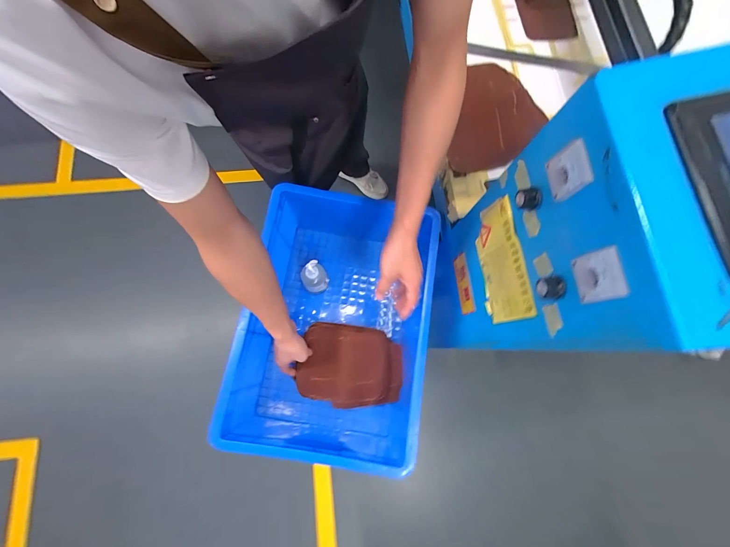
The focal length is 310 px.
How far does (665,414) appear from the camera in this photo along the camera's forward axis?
1293mm

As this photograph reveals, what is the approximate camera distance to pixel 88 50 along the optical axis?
209 mm

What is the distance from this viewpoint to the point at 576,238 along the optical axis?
0.310 metres

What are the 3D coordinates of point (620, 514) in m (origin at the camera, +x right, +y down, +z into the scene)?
(0.968, 0.913, 1.182)

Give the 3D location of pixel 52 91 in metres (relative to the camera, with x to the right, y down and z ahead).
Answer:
(-0.214, -0.125, 0.213)

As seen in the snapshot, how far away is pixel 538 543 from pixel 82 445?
70.38 inches

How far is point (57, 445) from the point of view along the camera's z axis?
1.121m

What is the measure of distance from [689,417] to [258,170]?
1.855 m

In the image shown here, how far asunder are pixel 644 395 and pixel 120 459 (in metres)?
2.166

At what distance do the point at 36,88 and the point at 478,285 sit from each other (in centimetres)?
54.7

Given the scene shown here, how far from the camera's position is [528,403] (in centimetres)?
146.6

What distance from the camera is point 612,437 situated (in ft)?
4.350

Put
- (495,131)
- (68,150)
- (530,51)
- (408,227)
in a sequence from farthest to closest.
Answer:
(68,150) → (530,51) → (495,131) → (408,227)

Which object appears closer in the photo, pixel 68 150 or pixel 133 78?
pixel 133 78

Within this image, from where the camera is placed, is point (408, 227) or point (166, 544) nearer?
point (408, 227)

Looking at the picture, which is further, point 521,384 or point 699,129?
point 521,384

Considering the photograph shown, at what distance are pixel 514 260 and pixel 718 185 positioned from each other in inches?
7.86

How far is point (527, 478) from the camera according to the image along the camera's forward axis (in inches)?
52.71

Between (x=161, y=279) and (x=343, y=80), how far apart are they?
1.165 m

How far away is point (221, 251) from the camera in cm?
41.6

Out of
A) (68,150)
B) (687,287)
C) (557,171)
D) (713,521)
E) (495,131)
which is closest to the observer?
(687,287)

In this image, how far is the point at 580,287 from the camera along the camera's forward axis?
0.300 meters

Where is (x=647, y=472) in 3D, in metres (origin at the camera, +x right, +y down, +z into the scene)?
(1.105, 0.779, 1.224)
